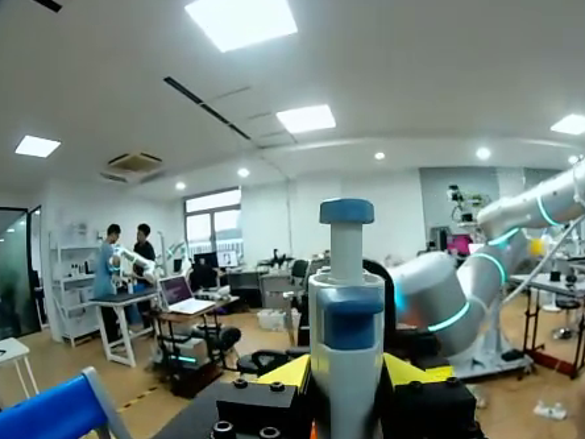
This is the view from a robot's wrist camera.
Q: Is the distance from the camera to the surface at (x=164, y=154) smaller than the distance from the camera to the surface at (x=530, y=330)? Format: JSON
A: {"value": false}
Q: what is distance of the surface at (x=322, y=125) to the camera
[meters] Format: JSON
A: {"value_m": 3.32}
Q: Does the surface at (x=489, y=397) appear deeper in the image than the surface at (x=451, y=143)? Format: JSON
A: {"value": false}
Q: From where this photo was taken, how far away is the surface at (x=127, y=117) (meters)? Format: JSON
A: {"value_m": 2.46}
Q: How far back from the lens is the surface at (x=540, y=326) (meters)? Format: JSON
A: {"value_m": 2.15}
